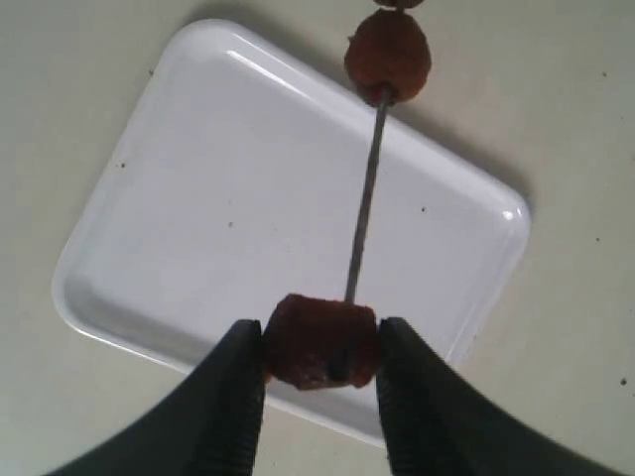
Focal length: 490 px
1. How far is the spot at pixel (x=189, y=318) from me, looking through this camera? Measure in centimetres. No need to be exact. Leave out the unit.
30
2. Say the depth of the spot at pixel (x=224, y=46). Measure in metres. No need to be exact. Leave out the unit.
0.28
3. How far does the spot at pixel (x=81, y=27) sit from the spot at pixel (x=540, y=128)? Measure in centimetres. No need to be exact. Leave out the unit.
29
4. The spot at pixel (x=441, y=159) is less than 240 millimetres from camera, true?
nope
